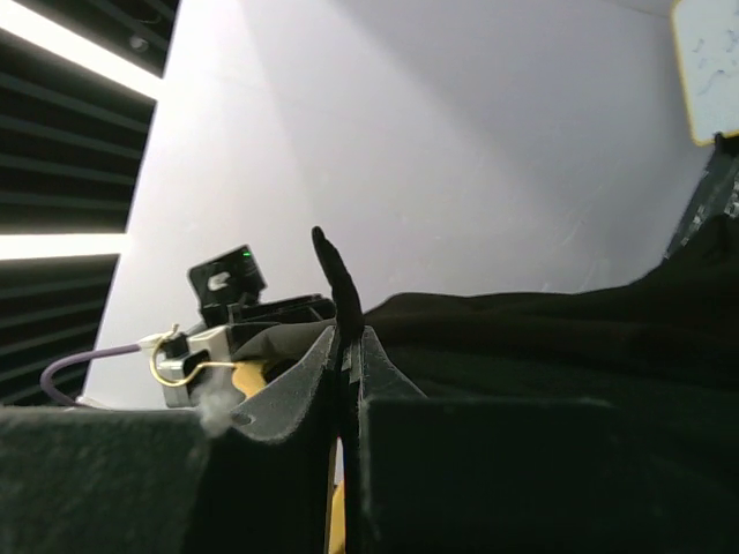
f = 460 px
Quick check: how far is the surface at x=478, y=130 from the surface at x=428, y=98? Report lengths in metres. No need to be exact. approximately 0.10 metres
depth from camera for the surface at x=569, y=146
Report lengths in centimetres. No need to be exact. approximately 74 centimetres
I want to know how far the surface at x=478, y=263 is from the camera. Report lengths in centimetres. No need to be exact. approximately 80 centimetres
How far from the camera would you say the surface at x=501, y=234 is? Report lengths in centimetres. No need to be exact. approximately 78 centimetres
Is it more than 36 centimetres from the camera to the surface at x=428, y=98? yes
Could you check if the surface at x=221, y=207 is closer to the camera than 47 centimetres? no
